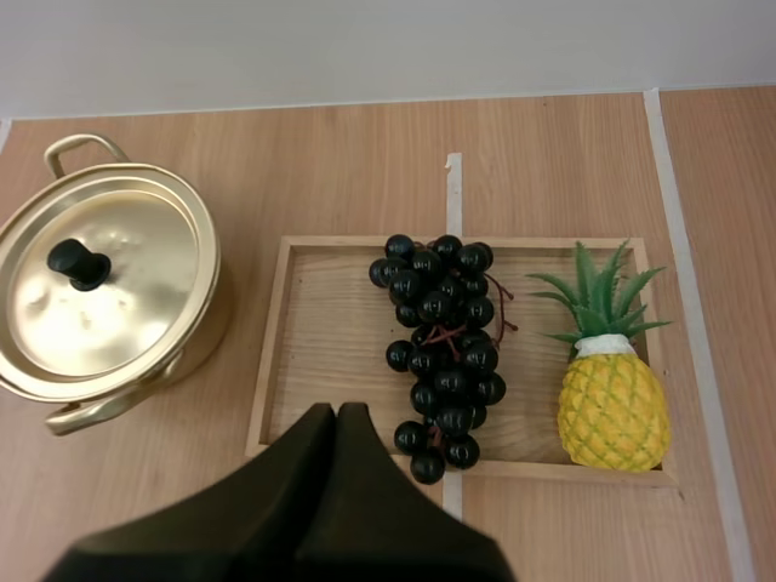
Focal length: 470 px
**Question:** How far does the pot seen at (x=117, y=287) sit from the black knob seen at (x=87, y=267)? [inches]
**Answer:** I get 0.8 in.

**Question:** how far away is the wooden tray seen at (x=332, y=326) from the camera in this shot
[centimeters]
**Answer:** I'd estimate 34.2 cm.

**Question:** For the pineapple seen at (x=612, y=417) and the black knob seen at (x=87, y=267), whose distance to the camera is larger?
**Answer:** The black knob is the farther one.

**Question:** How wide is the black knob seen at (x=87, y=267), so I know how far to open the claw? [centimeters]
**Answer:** About 2.1 cm.

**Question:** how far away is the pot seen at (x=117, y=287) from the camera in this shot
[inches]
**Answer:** Approximately 11.7 in.

